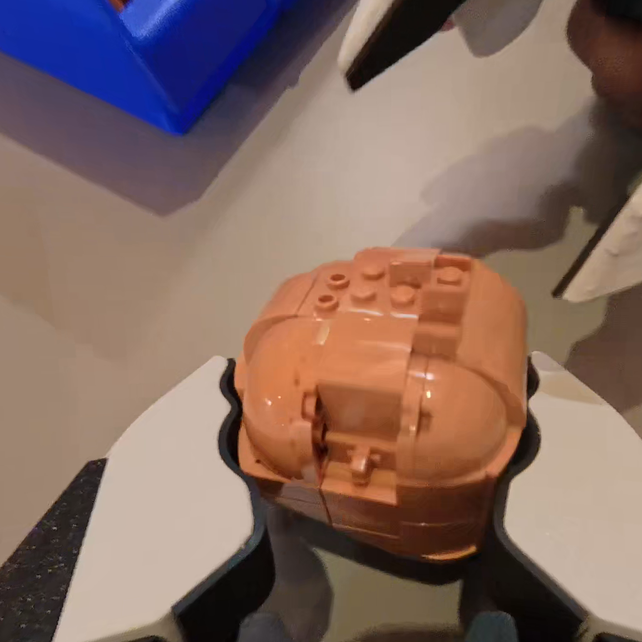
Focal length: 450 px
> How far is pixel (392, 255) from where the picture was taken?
9.8 cm.
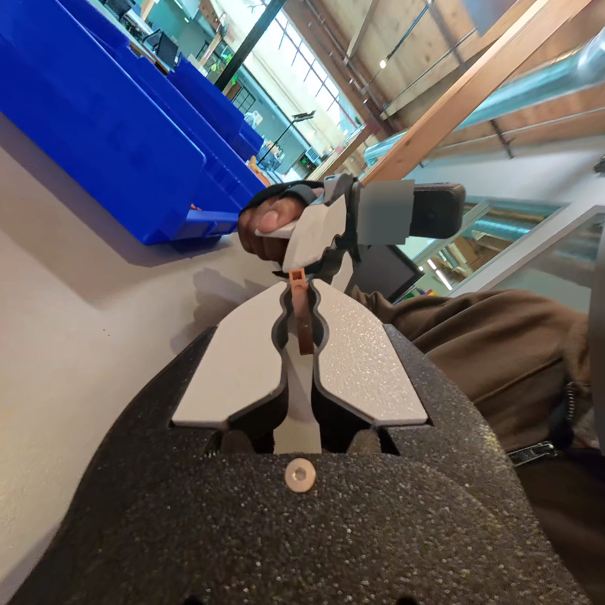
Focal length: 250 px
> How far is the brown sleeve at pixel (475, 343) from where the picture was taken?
30.2 cm.
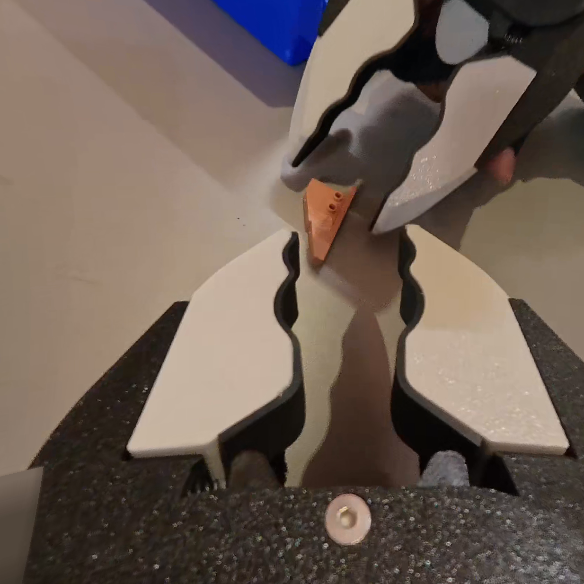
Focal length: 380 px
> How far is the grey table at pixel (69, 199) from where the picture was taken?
17.2 cm.
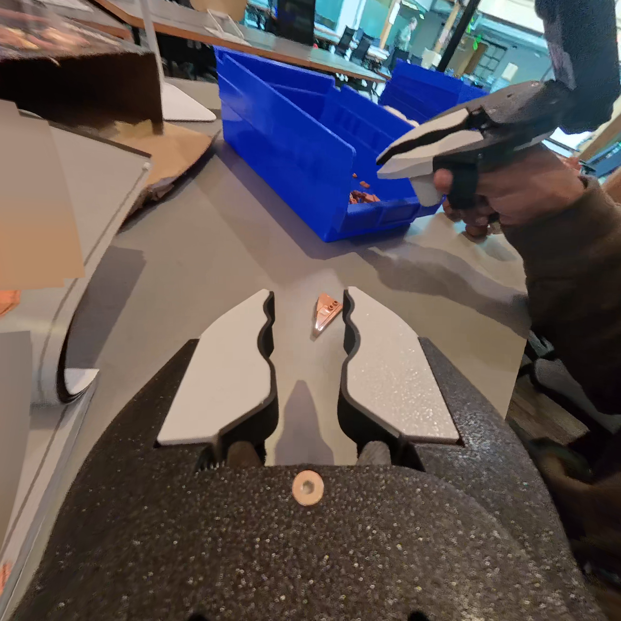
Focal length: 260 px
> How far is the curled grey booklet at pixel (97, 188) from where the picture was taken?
14.4 cm.
